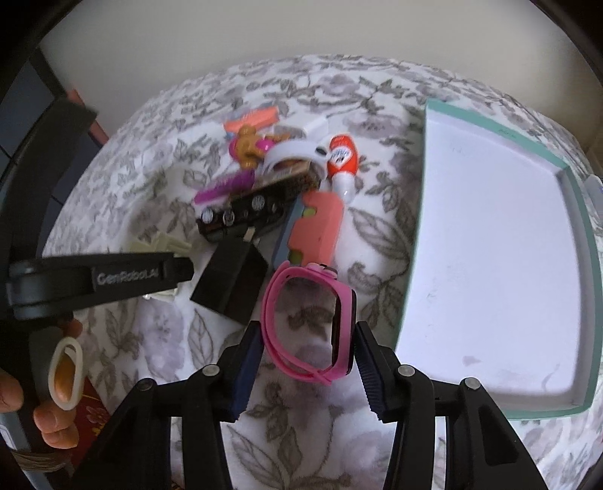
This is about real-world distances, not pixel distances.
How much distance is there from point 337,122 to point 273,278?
0.698 feet

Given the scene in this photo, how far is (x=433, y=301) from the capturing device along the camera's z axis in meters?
0.142

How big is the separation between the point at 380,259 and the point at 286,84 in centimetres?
33.3

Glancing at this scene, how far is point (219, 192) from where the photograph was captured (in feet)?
0.633

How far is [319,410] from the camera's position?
0.131m

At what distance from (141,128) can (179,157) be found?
1.017 feet

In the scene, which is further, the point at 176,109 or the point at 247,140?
the point at 176,109

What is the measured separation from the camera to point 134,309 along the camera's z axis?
0.186m

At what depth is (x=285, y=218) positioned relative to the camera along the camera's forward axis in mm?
189

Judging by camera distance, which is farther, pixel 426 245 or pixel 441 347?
pixel 426 245

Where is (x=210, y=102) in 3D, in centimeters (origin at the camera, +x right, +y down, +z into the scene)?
(-17.9, -30.9, 33.2)

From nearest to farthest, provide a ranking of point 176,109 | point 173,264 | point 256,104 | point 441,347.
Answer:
point 173,264
point 441,347
point 256,104
point 176,109

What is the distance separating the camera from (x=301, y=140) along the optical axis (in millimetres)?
164

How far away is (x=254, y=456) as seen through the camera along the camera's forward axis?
122mm

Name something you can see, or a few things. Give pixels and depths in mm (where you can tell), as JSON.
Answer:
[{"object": "pink smartwatch", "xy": [312, 324], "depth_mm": 155}, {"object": "white tape ring", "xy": [294, 150]}]

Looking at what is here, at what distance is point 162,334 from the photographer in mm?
171

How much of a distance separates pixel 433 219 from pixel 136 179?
0.404m

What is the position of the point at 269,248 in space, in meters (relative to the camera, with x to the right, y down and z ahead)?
(-0.029, -0.014, 0.184)
